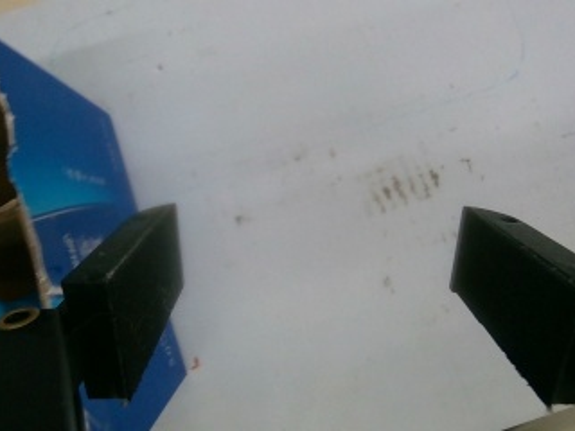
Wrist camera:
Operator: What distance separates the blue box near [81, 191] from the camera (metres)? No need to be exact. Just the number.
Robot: 0.25
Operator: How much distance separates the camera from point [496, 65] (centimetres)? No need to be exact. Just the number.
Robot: 36
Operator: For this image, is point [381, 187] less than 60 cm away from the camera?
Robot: Yes.
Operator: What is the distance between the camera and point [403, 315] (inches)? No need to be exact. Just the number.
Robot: 14
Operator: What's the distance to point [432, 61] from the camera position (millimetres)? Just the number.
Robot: 356
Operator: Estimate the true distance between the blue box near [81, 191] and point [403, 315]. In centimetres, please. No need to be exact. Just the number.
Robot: 28
